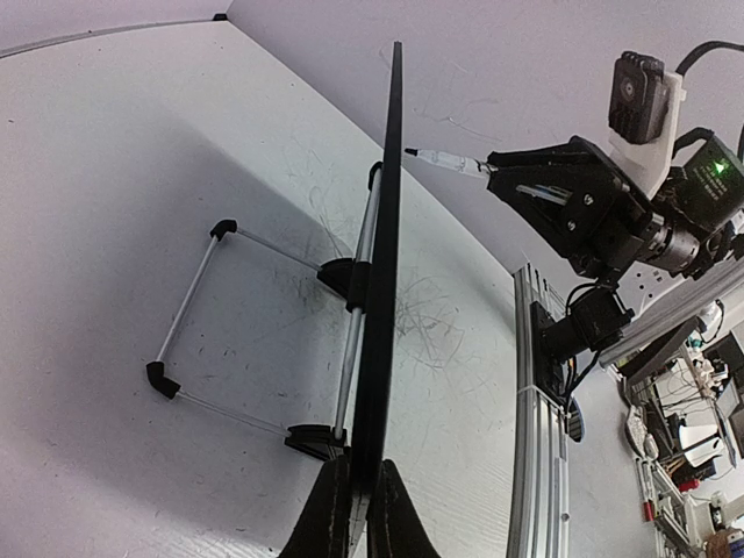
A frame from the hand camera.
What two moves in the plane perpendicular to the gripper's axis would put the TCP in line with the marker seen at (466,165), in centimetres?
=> 6.1 cm right; 4.8 cm up.
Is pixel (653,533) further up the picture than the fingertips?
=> No.
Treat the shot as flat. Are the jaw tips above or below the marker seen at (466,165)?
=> Below.
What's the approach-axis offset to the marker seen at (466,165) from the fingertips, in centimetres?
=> 16.6 cm.
